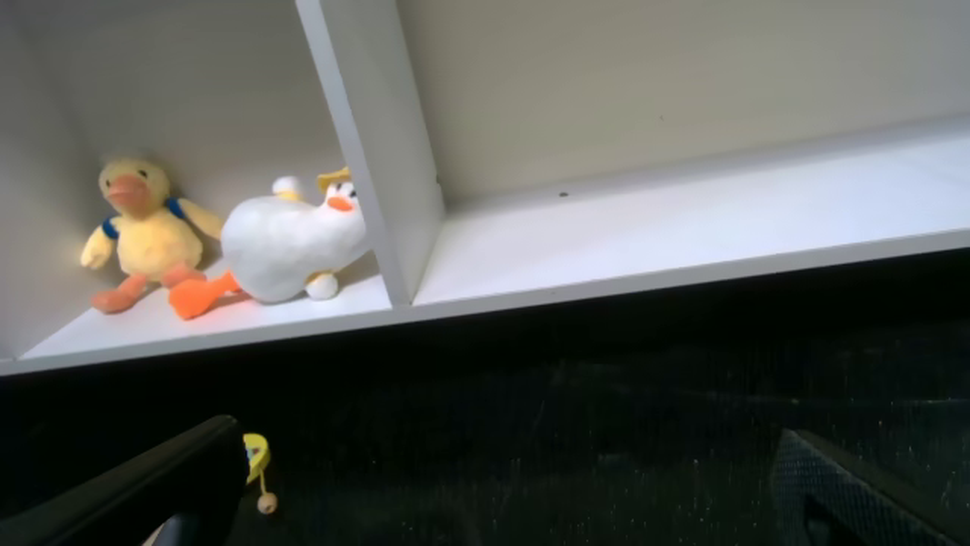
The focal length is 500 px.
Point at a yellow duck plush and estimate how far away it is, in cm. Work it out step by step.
Location: (159, 244)
Endpoints: (138, 298), (166, 175)
Span in pixels = sqrt((166 - 138)^2 + (298 - 175)^2) = 126 px
Actual span ≈ 11.2 cm
Distance from the camera = focal length * actual span / span in pixels = 500 * 11.2 / 126 = 44.4 cm
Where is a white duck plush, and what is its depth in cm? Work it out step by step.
Location: (294, 241)
Endpoints: (258, 198), (273, 301)
Span in pixels = sqrt((273 - 258)^2 + (301 - 198)^2) = 104 px
Actual span ≈ 7.5 cm
Distance from the camera = focal length * actual span / span in pixels = 500 * 7.5 / 104 = 36.1 cm
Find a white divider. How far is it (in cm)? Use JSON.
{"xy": [355, 37], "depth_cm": 29.6}
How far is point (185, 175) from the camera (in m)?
0.47
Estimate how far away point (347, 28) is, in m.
0.28
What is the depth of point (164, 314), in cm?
39.2
